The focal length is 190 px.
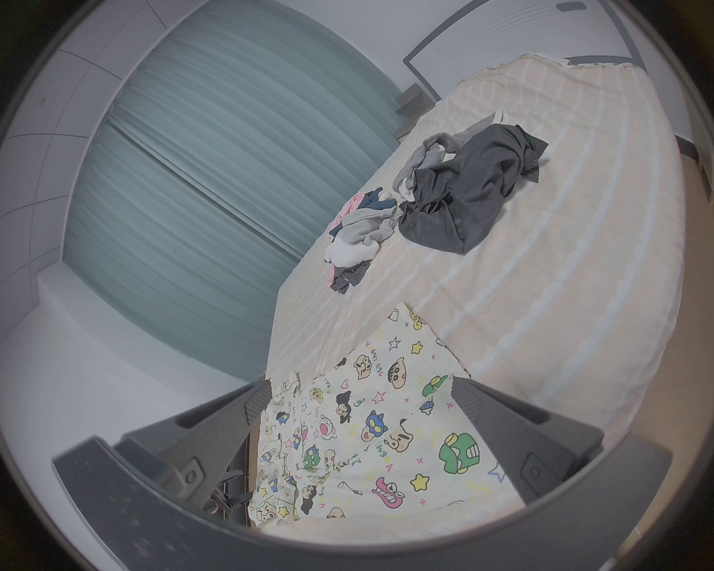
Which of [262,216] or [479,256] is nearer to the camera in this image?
[479,256]

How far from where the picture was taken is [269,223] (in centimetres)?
142.8

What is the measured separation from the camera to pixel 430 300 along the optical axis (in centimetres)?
32.8

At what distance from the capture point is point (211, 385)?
158.2 centimetres

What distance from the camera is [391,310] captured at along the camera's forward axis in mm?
394

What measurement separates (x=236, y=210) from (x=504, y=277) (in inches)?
65.53

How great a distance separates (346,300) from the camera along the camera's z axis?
55.8 centimetres

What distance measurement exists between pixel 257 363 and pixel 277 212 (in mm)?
1657

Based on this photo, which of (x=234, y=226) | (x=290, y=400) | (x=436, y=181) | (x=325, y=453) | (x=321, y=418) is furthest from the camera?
(x=234, y=226)

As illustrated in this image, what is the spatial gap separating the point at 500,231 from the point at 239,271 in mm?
1774

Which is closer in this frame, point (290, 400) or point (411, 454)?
point (411, 454)

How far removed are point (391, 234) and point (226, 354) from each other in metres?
2.132

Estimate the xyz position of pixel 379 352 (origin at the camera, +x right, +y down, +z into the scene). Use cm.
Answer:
(4.3, 12.8, 35.2)

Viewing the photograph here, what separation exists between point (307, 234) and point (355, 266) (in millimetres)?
1126

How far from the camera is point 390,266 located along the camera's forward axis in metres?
0.481

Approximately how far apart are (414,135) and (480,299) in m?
1.236

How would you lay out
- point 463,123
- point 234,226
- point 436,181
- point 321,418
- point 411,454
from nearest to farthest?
point 411,454, point 321,418, point 436,181, point 463,123, point 234,226

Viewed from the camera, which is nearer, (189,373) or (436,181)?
(436,181)

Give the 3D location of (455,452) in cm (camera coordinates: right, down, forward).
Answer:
(10.9, 18.4, 15.5)

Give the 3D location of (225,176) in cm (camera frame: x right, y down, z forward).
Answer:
(-99.6, -82.7, 117.2)

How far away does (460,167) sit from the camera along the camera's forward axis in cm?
33.6

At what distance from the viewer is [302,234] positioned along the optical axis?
1549 millimetres

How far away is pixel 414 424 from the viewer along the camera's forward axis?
210 millimetres
